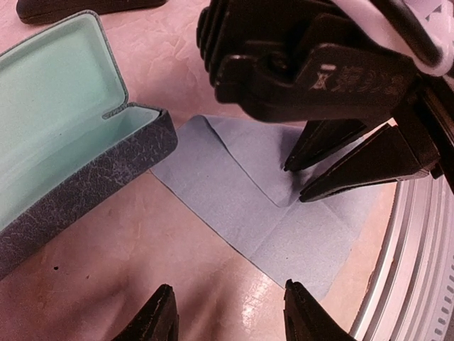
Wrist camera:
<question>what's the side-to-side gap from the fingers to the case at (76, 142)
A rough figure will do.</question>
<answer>Left by 9 cm</answer>
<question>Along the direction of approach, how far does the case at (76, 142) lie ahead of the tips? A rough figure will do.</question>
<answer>Approximately 6 cm</answer>
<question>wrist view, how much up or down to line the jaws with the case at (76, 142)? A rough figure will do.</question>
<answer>Up by 5 cm</answer>
